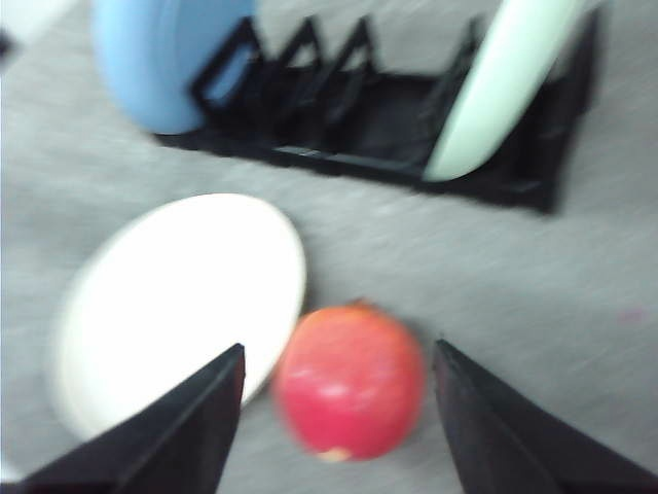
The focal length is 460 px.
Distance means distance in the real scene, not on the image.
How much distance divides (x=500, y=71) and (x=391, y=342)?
0.442ft

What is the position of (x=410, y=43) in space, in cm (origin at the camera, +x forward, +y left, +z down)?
(45.7, -7.1, -19.8)

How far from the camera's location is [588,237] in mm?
292

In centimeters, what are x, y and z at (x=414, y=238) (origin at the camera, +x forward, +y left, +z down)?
(33.2, -5.5, -0.5)

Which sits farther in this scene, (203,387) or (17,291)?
(17,291)

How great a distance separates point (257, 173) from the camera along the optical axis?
42.2cm

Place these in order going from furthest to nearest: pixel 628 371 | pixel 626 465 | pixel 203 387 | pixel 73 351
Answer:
pixel 73 351, pixel 628 371, pixel 203 387, pixel 626 465

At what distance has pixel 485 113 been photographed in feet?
0.717

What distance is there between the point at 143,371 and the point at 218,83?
9.90 inches

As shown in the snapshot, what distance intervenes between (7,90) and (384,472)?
77.3 centimetres

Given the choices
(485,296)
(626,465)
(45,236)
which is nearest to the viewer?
(626,465)

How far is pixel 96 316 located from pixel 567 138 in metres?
0.358

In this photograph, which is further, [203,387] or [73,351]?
[73,351]

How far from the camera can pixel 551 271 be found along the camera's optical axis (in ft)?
0.943

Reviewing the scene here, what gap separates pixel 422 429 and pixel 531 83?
0.189 meters

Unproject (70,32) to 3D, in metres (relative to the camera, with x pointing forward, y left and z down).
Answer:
(0.747, 0.429, -0.342)

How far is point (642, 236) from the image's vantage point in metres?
0.282

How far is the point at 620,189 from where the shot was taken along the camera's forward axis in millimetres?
303

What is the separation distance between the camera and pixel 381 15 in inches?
19.63

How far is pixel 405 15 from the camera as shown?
1.594 feet

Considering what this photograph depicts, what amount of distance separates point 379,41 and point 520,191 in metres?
0.254

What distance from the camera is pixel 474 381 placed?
0.101m

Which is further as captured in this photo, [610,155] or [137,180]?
[137,180]
